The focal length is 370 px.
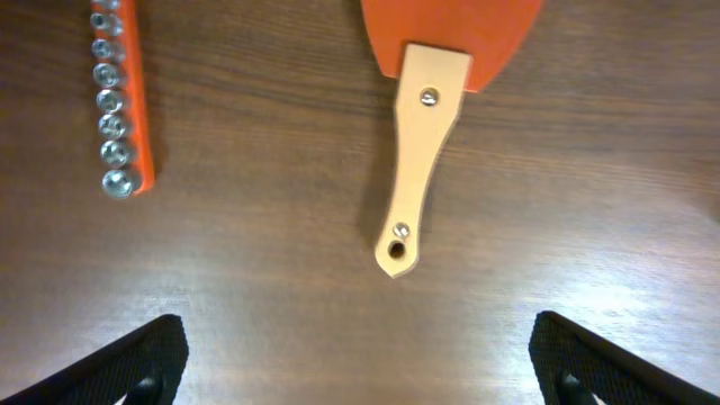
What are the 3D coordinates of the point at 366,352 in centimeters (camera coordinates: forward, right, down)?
(24.9, 0.3, 10.2)

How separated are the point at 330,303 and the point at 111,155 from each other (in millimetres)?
151

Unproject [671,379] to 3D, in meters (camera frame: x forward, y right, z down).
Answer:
(0.060, 0.052, 0.029)

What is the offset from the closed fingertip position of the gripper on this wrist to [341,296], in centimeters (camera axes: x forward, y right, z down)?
(14.3, -1.2, 2.7)

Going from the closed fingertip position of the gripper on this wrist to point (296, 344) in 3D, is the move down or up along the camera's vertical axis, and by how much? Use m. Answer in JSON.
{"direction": "down", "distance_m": 0.062}

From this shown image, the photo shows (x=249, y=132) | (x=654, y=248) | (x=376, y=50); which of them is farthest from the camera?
(x=654, y=248)

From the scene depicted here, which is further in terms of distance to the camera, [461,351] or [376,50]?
[461,351]

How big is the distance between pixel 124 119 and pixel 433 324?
220mm

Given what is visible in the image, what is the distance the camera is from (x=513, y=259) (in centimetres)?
23.4

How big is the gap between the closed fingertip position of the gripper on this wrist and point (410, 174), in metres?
0.120

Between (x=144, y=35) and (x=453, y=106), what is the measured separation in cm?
17.1

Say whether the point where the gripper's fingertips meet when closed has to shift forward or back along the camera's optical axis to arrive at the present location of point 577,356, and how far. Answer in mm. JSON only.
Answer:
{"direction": "back", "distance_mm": 19}

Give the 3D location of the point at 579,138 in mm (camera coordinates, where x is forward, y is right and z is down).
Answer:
(216, 130, -38)

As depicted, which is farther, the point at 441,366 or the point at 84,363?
the point at 441,366

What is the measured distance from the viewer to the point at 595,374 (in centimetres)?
7.1

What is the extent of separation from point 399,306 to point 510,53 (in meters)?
0.163

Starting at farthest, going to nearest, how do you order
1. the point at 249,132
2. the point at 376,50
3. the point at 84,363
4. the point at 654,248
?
1. the point at 654,248
2. the point at 249,132
3. the point at 376,50
4. the point at 84,363

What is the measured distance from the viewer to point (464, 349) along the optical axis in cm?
25.0

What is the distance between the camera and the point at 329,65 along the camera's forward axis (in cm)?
20.2

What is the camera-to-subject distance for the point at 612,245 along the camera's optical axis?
0.233 m

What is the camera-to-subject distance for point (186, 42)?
0.198 m

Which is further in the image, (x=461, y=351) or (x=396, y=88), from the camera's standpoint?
(x=461, y=351)

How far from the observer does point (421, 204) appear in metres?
0.206

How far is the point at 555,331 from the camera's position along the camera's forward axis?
0.085m

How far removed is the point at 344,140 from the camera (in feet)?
0.697

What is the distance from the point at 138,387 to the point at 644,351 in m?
0.309

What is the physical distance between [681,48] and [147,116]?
1.000ft
